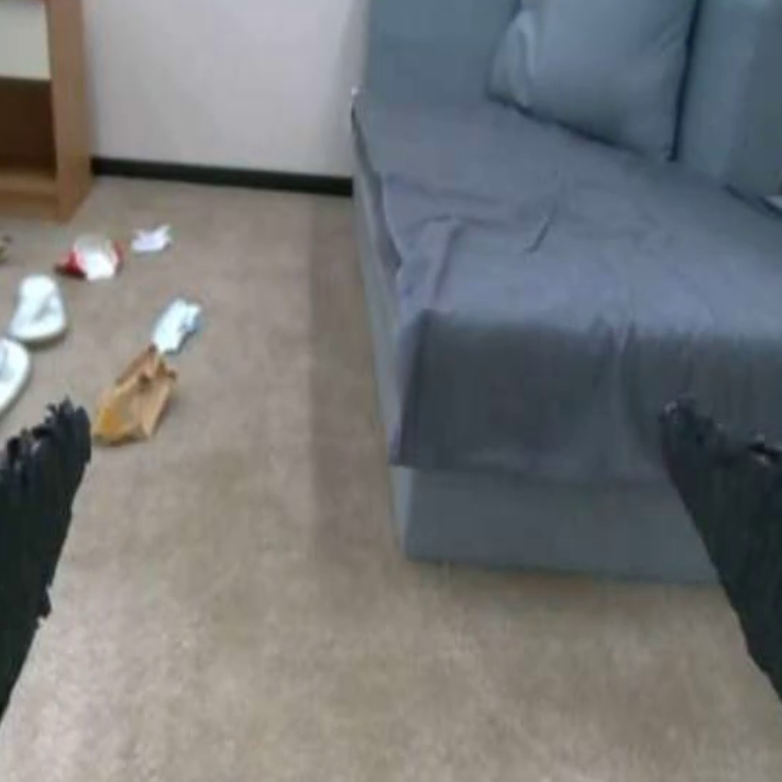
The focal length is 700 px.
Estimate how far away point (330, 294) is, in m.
1.641
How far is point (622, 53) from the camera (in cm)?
147.2
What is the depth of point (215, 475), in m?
1.073
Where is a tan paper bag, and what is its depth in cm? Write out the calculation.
Location: (132, 403)
Endpoints: (113, 387), (163, 412)
Span in pixels = sqrt((163 - 113)^2 + (412 - 387)^2) = 56 px
Real span: about 9.0 cm
Depth = focal length * real span / span in pixels = 700 * 9.0 / 56 = 112.5 cm
